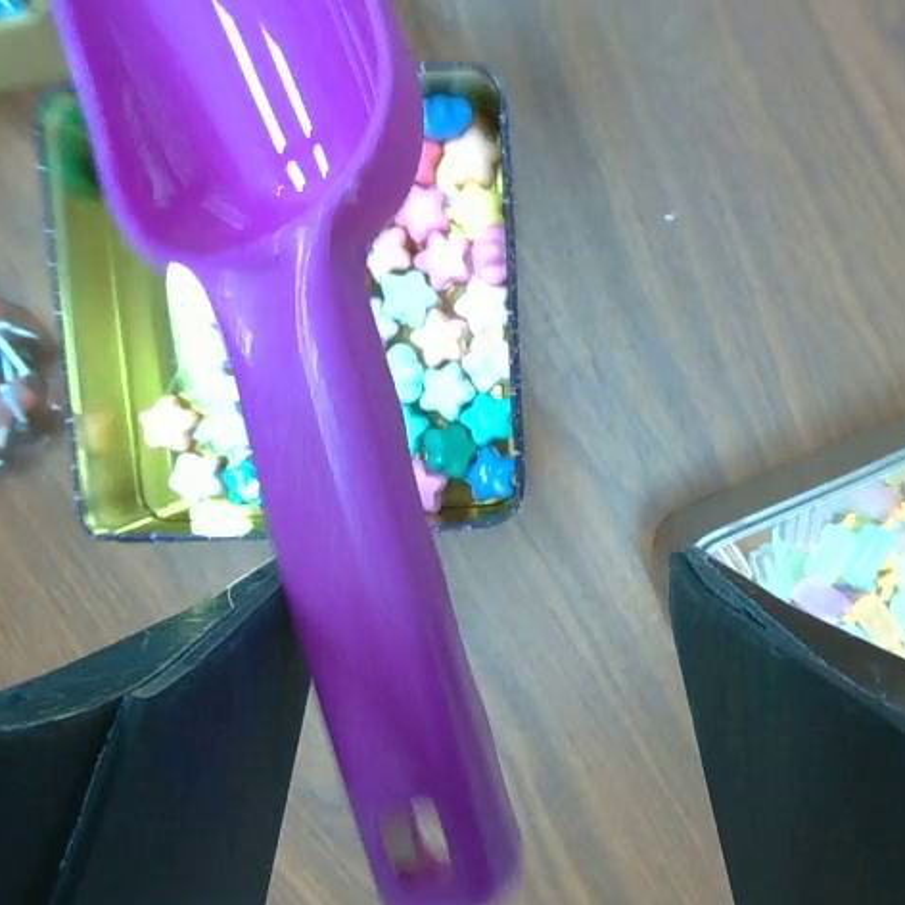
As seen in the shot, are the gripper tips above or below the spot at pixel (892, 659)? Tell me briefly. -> In the shot, the gripper tips are above the spot at pixel (892, 659).
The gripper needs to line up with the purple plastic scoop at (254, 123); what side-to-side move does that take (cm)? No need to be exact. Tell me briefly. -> My estimate is 4 centimetres left.
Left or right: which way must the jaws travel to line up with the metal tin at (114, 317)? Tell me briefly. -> Left, as far as I can tell.
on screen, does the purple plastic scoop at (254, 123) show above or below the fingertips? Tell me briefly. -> The purple plastic scoop at (254, 123) appears above the fingertips in the photo.
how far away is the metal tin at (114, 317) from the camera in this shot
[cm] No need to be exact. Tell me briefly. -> It's about 32 centimetres away.
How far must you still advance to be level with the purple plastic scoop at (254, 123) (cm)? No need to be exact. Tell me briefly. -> About 4 centimetres, forward only.
